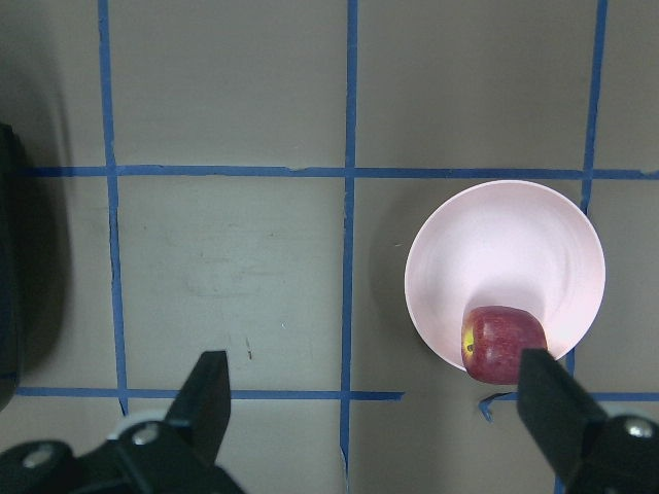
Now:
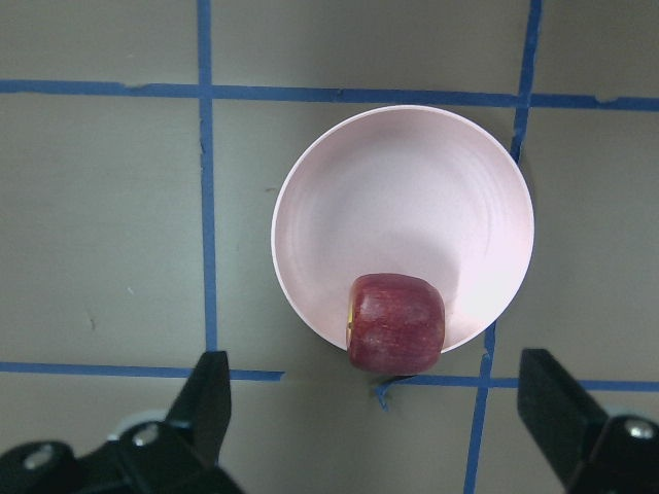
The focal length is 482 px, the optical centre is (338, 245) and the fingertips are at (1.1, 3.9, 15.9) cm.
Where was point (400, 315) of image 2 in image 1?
[515, 335]
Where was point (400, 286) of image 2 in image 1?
[511, 314]
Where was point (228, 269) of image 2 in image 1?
[361, 307]
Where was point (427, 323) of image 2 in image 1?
[535, 341]
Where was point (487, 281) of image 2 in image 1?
[569, 312]
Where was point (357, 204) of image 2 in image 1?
[466, 254]
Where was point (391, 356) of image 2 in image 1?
[511, 367]
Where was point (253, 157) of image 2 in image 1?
[385, 221]
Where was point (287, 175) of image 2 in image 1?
[417, 233]
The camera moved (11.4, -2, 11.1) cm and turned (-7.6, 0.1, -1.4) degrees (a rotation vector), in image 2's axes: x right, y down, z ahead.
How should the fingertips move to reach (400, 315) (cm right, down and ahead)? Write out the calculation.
In image 1: (515, 335)
Lens distortion: small
Corrected for the turn = (515, 335) rotated by (7.6, -0.1, 1.4) degrees = (510, 274)
Disparity in x = 510 - 400 = 110 px
Pixels from centre = 510 - 338 = 172 px
Depth = (focal length × move right - pixels from centre × move ahead) / disparity = (482 × 11.4 - 172 × 11.1) / 110 = (5494.8 - 1909.2) / 110 = 3585.6 / 110 = 32.6 cm
Right of the camera = (x - centre x) × depth / focal length = (400 - 338) × 32.6 / 482 = 4.2 cm
Down from the camera = (y - centre y) × depth / focal length = (315 - 245) × 32.6 / 482 = 4.7 cm
From the fingertips = (right, down, depth) - fingertips = (4.2, 4.7, 32.6) - (1.1, 3.9, 15.9) = (3.1, 0.8, 16.7) cm
Is that point where the fingertips would close? no
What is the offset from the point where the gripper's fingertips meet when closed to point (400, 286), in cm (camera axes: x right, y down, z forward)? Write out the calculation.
In image 1: (511, 314)
Lens distortion: small
Corrected for the turn = (511, 314) rotated by (7.6, -0.1, 1.4) degrees = (507, 254)
Disparity in x = 507 - 400 = 107 px
Pixels from centre = 507 - 338 = 169 px
Depth = (focal length × move right - pixels from centre × move ahead) / disparity = (482 × 11.4 - 169 × 11.1) / 107 = (5494.8 - 1875.9) / 107 = 3618.9 / 107 = 33.8 cm
Right of the camera = (x - centre x) × depth / focal length = (400 - 338) × 33.8 / 482 = 4.3 cm
Down from the camera = (y - centre y) × depth / focal length = (286 - 245) × 33.8 / 482 = 2.9 cm
From the fingertips = (right, down, depth) - fingertips = (4.3, 2.9, 33.8) - (1.1, 3.9, 15.9) = (3.2, -1.0, 17.9) cm
Is that point where the fingertips would close? no
